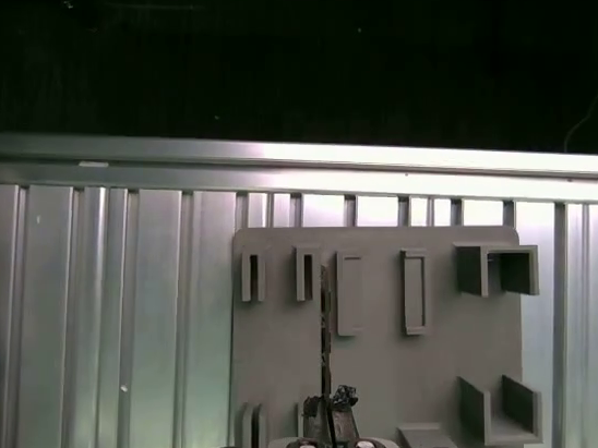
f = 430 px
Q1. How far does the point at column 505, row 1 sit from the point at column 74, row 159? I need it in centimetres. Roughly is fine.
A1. The distance is about 121cm.

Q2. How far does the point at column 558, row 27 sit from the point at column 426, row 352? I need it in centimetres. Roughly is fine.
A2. The distance is about 119cm.

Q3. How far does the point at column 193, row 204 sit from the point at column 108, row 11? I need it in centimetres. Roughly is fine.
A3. The distance is about 104cm.

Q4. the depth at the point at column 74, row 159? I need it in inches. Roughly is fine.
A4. Roughly 12in from the viewpoint.

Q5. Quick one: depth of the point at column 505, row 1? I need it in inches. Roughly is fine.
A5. 45in, roughly.

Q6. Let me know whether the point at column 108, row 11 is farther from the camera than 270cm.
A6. no

